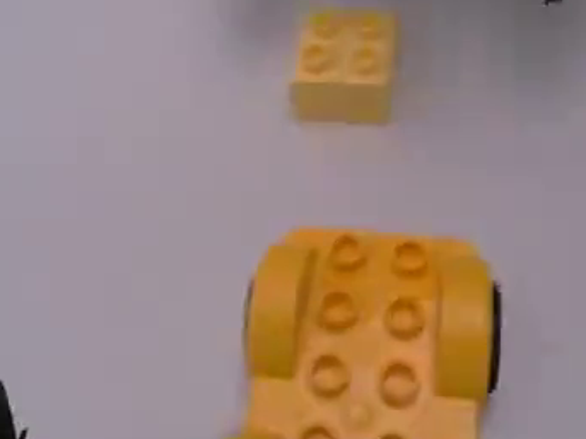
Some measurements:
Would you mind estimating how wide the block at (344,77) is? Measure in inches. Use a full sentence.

For the block at (344,77), the width is 1.2 inches.

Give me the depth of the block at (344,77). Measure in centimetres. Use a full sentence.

Seen from the camera, the block at (344,77) lies at a depth of 21.3 centimetres.

